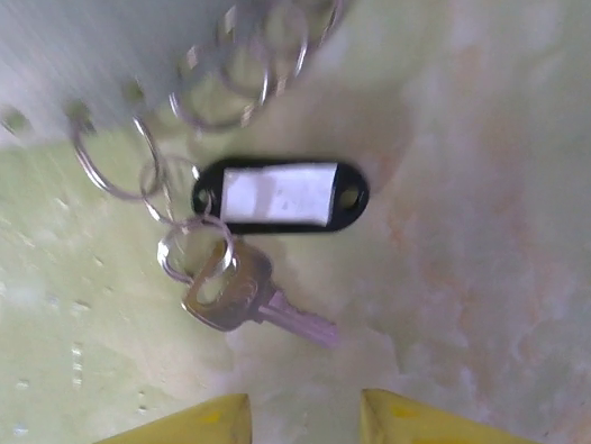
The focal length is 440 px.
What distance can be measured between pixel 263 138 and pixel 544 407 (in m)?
0.176

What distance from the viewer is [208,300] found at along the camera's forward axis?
0.122m

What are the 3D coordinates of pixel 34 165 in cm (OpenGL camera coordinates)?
(-5.9, 1.3, -9.9)

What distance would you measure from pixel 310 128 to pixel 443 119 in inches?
1.63

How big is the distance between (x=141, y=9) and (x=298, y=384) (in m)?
0.115

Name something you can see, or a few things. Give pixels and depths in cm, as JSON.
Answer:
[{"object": "key", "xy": [239, 291], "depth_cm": 12.3}]

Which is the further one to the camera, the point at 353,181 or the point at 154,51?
the point at 353,181

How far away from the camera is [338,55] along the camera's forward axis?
0.372 feet

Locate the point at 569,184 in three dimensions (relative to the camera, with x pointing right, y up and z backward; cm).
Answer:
(9.6, 1.3, -15.3)

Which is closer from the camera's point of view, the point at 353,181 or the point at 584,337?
the point at 353,181

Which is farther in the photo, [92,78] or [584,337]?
[584,337]

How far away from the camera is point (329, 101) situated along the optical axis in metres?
0.116

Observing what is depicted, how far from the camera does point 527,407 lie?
186 mm

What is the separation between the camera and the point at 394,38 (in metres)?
0.117

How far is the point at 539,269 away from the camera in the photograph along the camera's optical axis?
0.162m

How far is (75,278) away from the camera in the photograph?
0.109 m

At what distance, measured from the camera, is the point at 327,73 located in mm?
114

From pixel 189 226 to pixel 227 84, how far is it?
0.121 ft
